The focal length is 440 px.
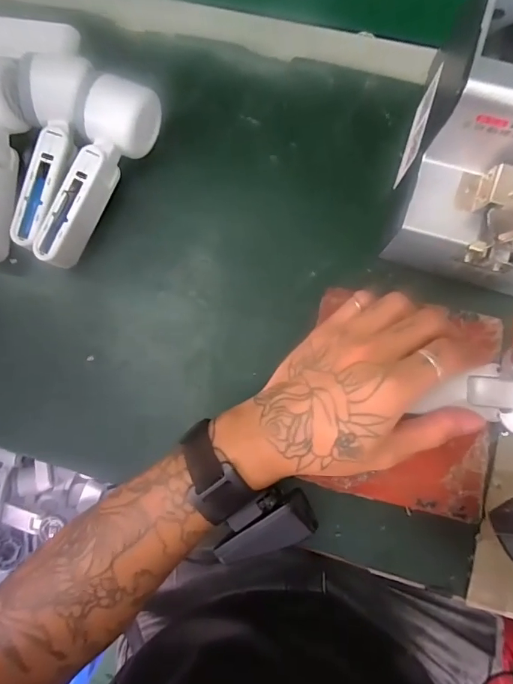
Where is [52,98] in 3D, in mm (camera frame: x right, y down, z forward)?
(-170, -202, 348)

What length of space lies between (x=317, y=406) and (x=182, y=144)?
268 millimetres

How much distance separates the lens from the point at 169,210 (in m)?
0.388

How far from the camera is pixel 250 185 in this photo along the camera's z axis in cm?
38.6

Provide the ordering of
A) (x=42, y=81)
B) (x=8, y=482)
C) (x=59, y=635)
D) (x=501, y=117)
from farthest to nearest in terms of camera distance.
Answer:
(x=8, y=482) → (x=42, y=81) → (x=59, y=635) → (x=501, y=117)

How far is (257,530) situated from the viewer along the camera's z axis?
30.6 centimetres

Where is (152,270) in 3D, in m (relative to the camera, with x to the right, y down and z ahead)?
(-0.093, -0.063, 0.384)

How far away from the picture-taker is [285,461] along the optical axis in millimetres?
283

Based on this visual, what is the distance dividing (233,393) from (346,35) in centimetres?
33.5

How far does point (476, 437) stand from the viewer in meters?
0.317

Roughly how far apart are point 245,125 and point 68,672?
1.427ft

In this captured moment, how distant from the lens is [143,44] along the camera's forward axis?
38.1 cm

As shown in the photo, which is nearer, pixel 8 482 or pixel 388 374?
pixel 388 374

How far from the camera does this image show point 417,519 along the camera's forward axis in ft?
1.160

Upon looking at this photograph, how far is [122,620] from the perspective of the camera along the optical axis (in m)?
0.299

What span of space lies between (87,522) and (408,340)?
0.241 metres

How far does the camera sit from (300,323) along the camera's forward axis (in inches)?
14.50

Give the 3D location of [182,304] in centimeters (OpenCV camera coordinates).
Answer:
(-6.4, -3.3, 37.6)

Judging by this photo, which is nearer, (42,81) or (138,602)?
(138,602)

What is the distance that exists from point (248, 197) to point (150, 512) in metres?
0.263

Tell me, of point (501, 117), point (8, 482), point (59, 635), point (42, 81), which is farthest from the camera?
point (8, 482)

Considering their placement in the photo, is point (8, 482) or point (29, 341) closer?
point (29, 341)

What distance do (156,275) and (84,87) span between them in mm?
160
